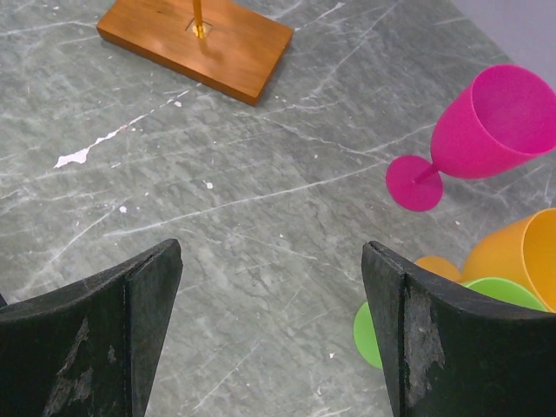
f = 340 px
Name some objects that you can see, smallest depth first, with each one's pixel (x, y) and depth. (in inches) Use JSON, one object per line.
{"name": "pink plastic goblet", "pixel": [505, 120], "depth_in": 12.3}
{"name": "brown wooden stand", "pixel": [240, 49], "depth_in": 16.6}

